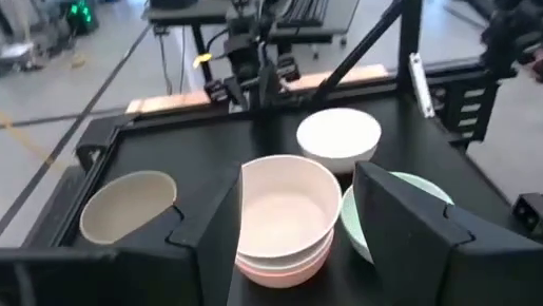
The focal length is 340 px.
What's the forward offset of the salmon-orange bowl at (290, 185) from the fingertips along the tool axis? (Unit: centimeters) 35.3 centimeters
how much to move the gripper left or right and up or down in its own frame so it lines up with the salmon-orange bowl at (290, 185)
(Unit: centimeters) right: 2.2 centimeters, then down: 21.3 centimeters
